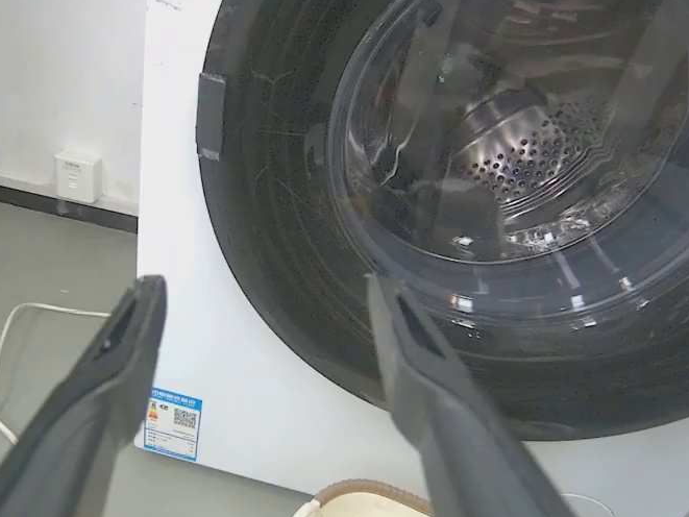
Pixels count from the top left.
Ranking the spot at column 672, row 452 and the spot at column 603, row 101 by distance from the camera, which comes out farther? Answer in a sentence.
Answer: The spot at column 672, row 452 is the farther one.
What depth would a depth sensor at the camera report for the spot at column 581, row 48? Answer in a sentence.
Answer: I'd estimate 39.3cm.
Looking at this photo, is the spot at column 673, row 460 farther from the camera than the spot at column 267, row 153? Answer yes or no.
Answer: yes
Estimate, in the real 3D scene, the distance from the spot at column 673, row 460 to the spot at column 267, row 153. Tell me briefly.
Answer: Somewhere around 49.6cm.
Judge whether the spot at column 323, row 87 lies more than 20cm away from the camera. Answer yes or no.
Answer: yes
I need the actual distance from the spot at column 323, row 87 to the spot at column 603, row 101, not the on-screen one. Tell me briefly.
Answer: Looks like 21.5cm.
